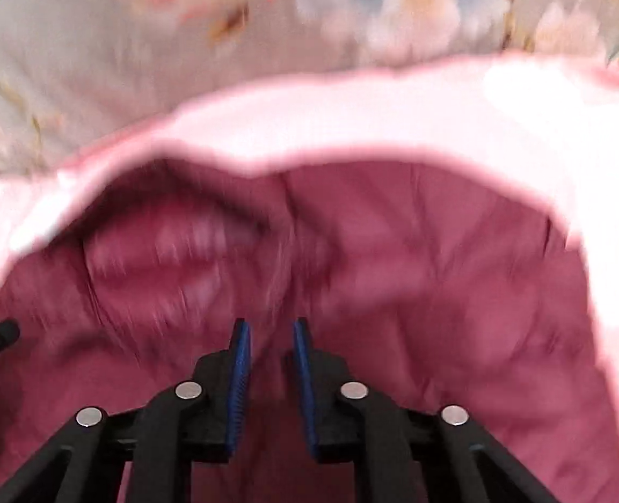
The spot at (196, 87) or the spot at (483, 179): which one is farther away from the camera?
the spot at (196, 87)
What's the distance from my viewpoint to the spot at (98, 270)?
23 cm
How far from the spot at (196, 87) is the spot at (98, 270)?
21 cm
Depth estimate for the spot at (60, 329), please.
19 cm
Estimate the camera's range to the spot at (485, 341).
12 cm
